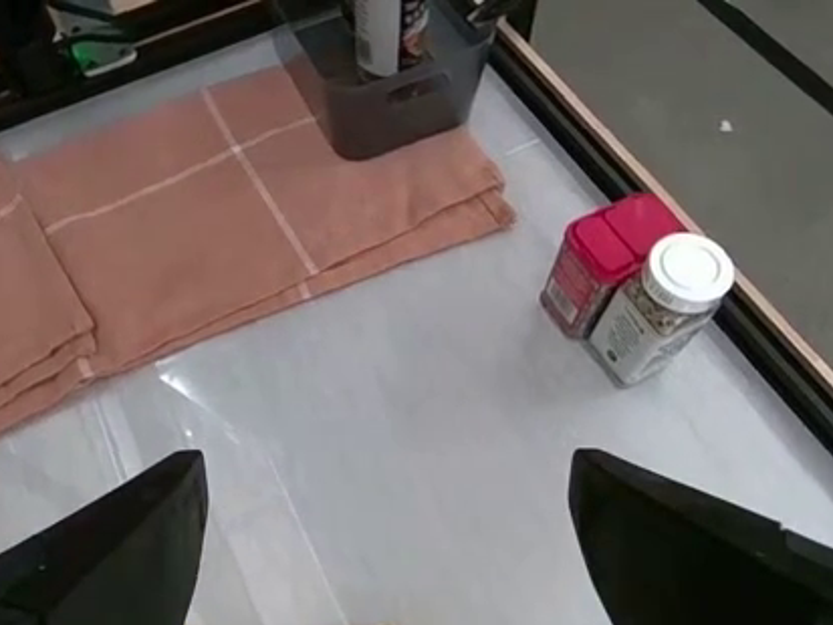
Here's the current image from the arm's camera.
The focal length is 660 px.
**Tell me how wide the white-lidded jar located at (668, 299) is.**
4.6 cm.

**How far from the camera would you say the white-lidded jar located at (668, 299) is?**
35.6 cm.

